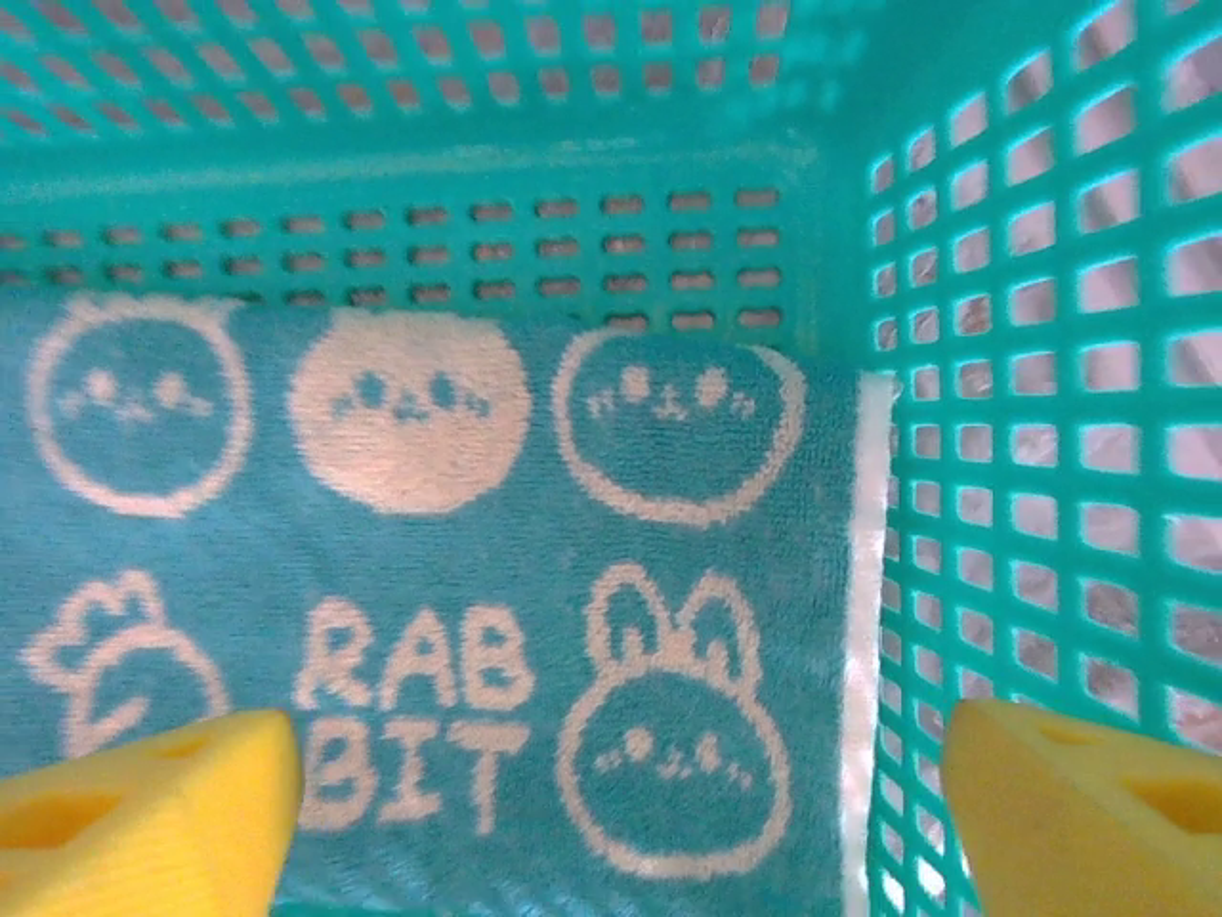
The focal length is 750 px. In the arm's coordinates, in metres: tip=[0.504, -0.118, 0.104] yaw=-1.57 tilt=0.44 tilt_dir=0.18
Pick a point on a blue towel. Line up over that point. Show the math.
Blue towel: at (545, 574)
Where the gripper would land: (644, 628)
Error right in the image ≈ -0.020 m
Error up in the image ≈ 0.011 m
Image right, in the arm's axes = (cos(yaw), sin(yaw)) = (cos(-1.57), sin(-1.57)) = (0.001, -1.000)
Image up, in the arm's axes = (-sin(yaw), cos(yaw)) = (1.000, 0.001)
Move = error right × image right + error up × image up = -0.020 × (0.001, -1.000) + 0.011 × (1.000, 0.001) = (0.011, 0.020) m
Target = tip + move = (0.504, -0.118) + (0.011, 0.020) = (0.515, -0.098) m
Length of the move = √(0.011² + 0.020²) = 0.023 m
Lined up before moving (within 0.02 m)? 0.023 ≥ 0.02, so no
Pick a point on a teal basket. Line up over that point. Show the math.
Teal basket: at (951, 195)
Where the gripper would land: (644, 628)
Error right in the image ≈ 0.055 m
Error up in the image ≈ 0.080 m
Image right, in the arm's axes = (cos(yaw), sin(yaw)) = (cos(-1.57), sin(-1.57)) = (0.001, -1.000)
Image up, in the arm's axes = (-sin(yaw), cos(yaw)) = (1.000, 0.001)
Move = error right × image right + error up × image up = 0.055 × (0.001, -1.000) + 0.080 × (1.000, 0.001) = (0.080, -0.055) m
Target = tip + move = (0.504, -0.118) + (0.080, -0.055) = (0.584, -0.173) m
Length of the move = √(0.080² + (-0.055)²) = 0.097 m
Lined up before moving (within 0.02 m)? 0.097 ≥ 0.02, so no
